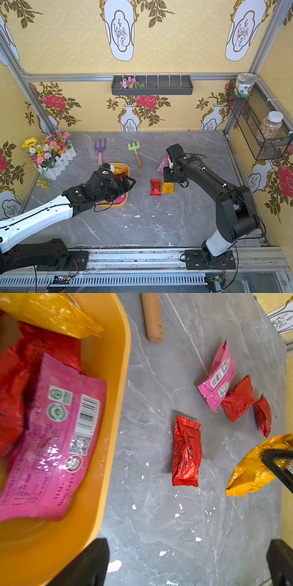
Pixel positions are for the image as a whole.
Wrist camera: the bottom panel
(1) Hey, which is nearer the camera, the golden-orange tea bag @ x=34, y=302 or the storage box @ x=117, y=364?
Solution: the golden-orange tea bag
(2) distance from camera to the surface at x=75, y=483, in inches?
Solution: approx. 7.6 in
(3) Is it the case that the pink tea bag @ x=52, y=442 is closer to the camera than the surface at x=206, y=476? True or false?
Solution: true
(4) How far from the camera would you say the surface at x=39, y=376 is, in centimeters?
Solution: approx. 17.4 cm
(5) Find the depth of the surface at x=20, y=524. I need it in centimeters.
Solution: approx. 19.9 cm
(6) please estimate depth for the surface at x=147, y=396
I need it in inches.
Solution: approx. 11.1 in
